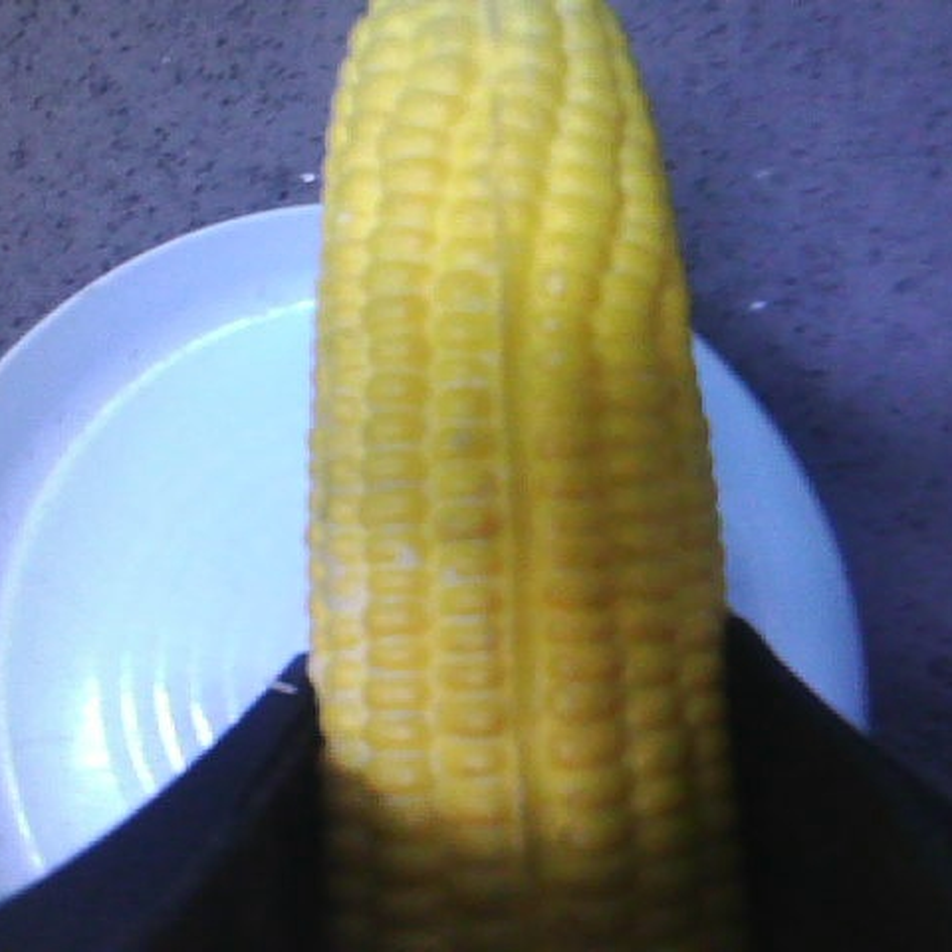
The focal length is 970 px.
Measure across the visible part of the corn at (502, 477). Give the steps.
True size: about 4.3 cm
Endpoints: (311, 487), (713, 468)
Size in the image = sqrt((713 - 311)^2 + (487 - 468)^2) = 402 px
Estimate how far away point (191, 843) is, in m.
0.075
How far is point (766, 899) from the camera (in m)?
0.096
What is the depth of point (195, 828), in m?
0.078
